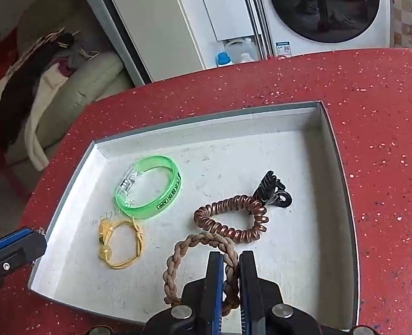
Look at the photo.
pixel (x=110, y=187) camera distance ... 312mm.
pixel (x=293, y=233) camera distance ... 197mm.
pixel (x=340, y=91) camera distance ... 300mm.
